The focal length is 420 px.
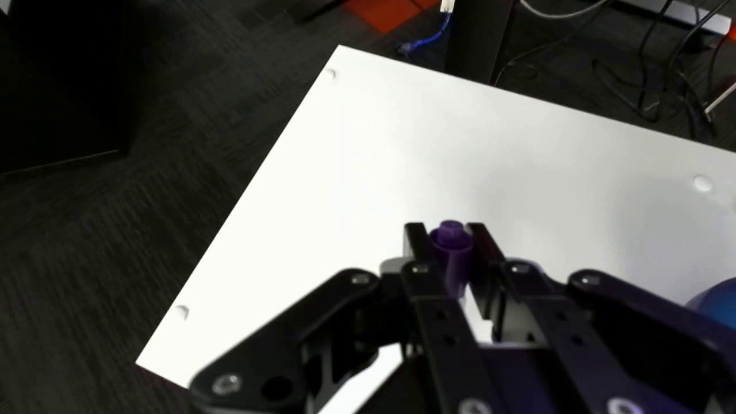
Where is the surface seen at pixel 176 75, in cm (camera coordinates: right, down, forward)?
(-54.7, -37.6, 119.1)

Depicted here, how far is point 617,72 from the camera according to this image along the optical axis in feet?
3.796

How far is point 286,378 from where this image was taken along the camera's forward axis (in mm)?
85

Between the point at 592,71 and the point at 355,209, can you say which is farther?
the point at 592,71

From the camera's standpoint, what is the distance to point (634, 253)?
28.0cm

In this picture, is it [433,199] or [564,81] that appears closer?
[433,199]

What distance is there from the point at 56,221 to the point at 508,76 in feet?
3.925

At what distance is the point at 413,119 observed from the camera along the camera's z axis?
1.103ft

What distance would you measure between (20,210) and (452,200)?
3.723ft

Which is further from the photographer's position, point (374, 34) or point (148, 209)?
point (374, 34)

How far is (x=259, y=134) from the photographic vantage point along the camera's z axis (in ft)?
3.561

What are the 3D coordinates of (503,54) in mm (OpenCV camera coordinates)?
(205, -237, 651)

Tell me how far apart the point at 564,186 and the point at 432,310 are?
24.5 centimetres

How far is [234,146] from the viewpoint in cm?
106.8

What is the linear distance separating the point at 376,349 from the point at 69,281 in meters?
1.035

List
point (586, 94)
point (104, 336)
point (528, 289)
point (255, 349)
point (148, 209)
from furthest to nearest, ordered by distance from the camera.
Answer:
point (586, 94)
point (148, 209)
point (104, 336)
point (528, 289)
point (255, 349)

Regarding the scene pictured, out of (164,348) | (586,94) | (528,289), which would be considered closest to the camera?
(528,289)

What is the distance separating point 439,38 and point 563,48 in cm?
35.2

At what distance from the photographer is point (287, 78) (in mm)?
1173

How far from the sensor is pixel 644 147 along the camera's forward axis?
0.319m

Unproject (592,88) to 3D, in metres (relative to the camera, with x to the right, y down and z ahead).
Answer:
(0.598, -0.325, 1.138)

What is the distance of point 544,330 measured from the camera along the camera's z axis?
92mm

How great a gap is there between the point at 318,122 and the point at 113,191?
89.5 cm
